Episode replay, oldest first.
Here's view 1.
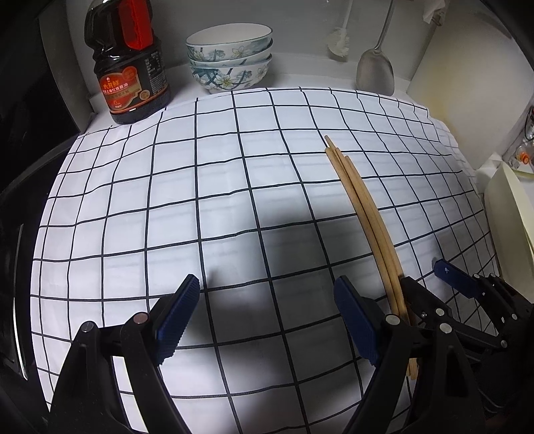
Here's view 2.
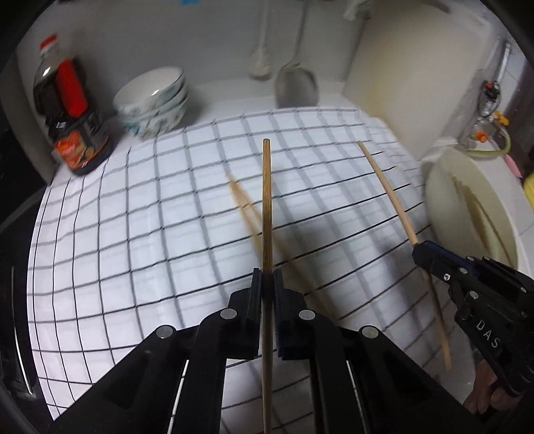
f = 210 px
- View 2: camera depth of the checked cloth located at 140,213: 21.6 cm.
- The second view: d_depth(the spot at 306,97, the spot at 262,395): 19.2 cm.
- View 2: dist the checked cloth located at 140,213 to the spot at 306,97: 33.6 cm.
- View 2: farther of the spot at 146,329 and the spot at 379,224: The spot at 379,224.
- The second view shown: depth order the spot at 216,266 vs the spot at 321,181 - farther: The spot at 321,181.
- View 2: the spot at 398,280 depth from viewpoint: 20.5 cm.
